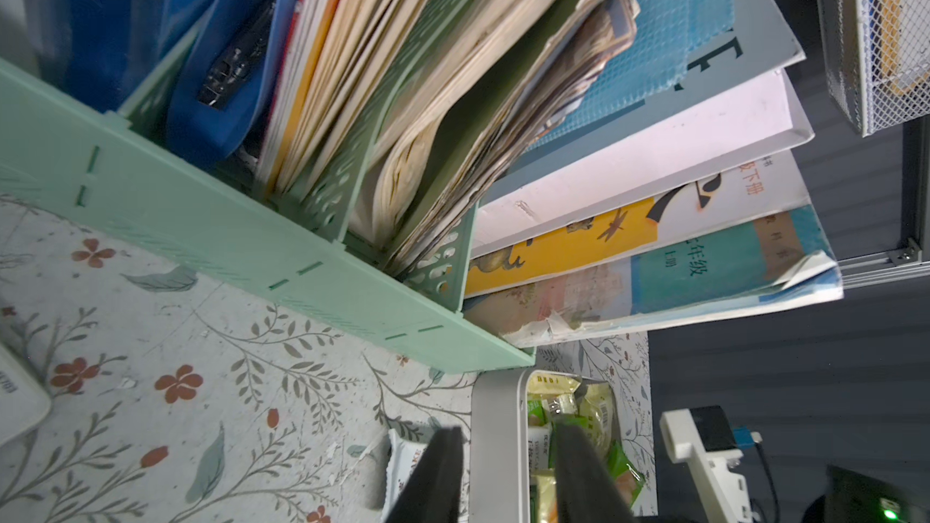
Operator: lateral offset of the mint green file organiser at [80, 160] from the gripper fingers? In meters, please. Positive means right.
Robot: -0.151
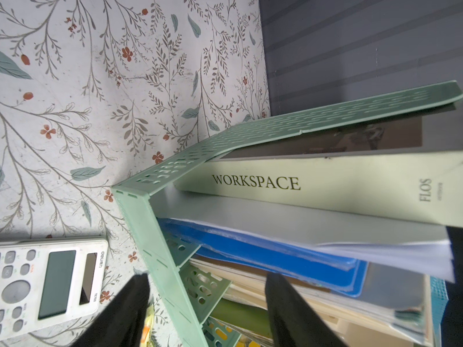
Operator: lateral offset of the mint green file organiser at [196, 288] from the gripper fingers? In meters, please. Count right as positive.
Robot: -0.011
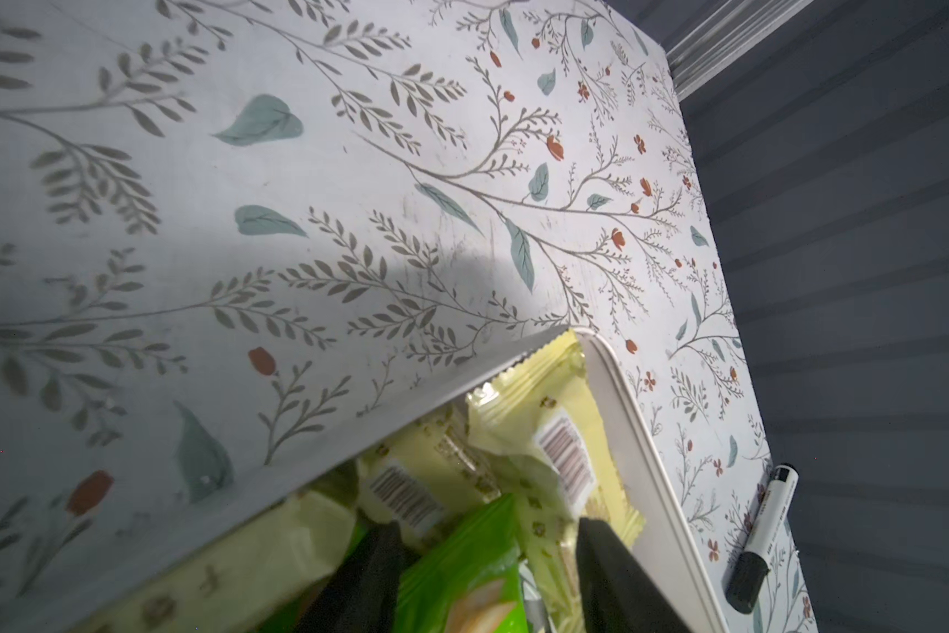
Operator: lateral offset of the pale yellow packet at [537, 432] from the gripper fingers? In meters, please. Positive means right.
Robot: +0.015
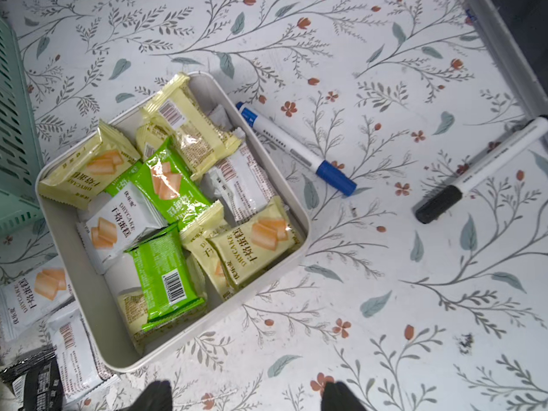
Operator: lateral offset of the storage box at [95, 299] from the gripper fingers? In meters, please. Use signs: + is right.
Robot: -0.134
